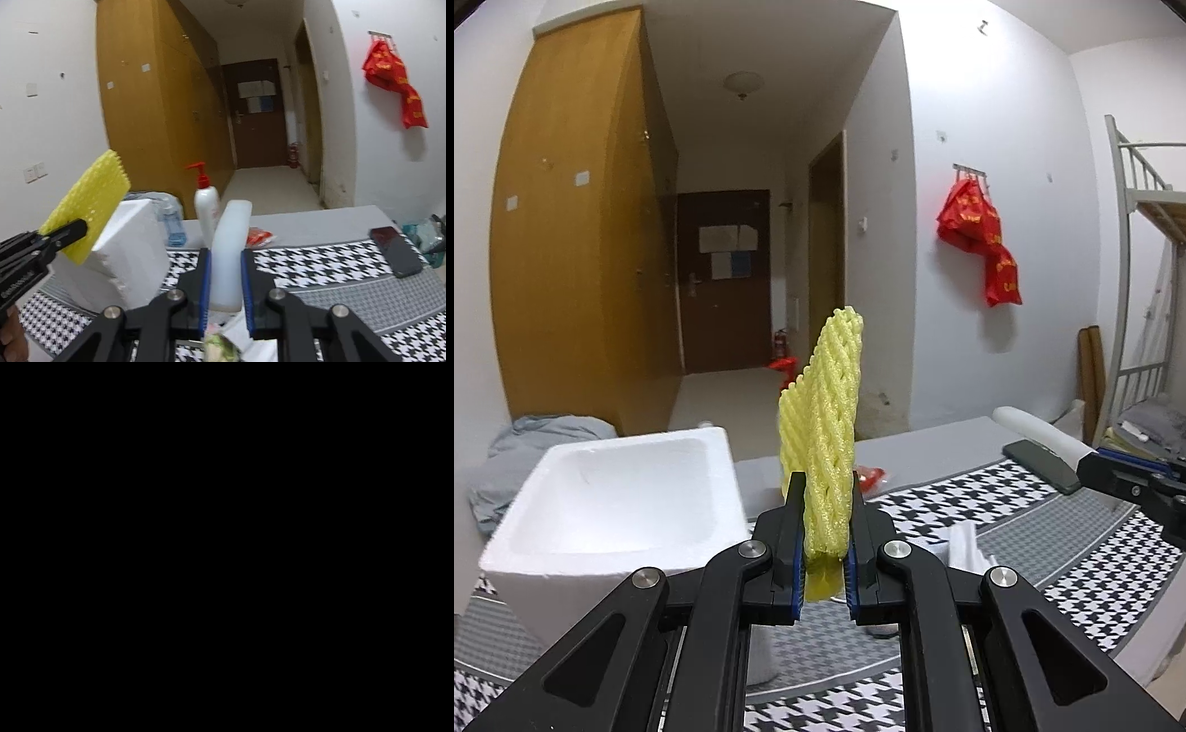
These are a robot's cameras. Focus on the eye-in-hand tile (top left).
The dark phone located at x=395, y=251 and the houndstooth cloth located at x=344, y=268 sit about 12.7 centimetres from each other.
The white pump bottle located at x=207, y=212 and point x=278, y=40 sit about 394.8 centimetres from each other.
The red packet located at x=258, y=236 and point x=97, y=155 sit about 150.8 centimetres from each other.
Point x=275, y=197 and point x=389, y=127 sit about 167.6 centimetres from each other.
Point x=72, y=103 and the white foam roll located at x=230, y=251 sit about 163.7 centimetres from each other.
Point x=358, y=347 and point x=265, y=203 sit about 242.5 centimetres from each other.
